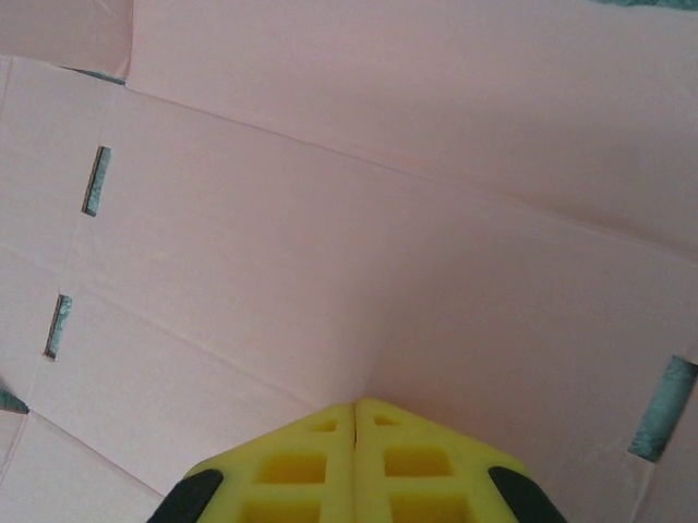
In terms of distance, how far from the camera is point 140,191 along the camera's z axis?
0.380 feet

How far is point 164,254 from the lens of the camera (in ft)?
0.37

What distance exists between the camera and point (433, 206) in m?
0.09

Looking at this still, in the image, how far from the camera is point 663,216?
78 mm

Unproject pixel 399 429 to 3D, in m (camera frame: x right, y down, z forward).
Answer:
(0.009, 0.030, 0.077)

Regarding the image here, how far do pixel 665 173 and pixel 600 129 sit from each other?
0.01 m

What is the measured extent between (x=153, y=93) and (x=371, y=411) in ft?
0.33

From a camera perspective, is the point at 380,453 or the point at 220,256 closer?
the point at 380,453

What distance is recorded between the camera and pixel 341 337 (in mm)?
98

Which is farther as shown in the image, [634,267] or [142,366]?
[142,366]

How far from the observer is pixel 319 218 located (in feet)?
0.33

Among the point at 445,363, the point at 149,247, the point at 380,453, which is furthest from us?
the point at 149,247

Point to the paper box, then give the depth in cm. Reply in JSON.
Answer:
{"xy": [327, 217], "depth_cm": 9.9}

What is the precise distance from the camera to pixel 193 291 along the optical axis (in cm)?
11.1

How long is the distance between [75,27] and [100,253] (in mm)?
67

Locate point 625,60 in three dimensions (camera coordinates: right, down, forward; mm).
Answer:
(52, -38, 80)

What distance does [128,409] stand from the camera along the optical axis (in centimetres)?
11.8

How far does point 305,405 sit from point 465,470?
47mm
